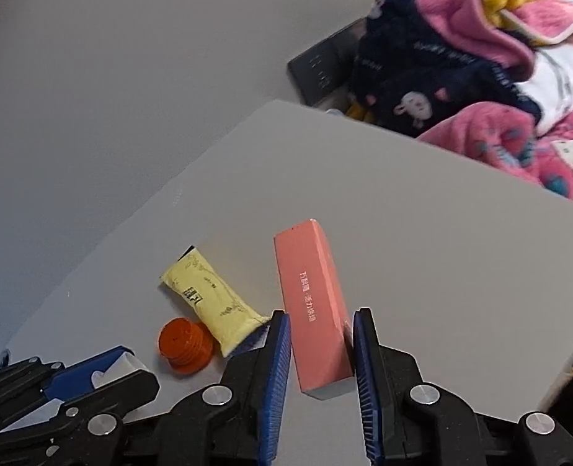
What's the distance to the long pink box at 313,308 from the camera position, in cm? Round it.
13cm.

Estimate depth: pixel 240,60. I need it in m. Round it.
0.50m.

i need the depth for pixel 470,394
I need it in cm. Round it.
19cm.

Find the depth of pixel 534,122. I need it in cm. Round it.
40cm.

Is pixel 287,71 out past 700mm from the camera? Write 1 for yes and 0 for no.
0

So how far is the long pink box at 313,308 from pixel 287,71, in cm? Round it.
50cm.

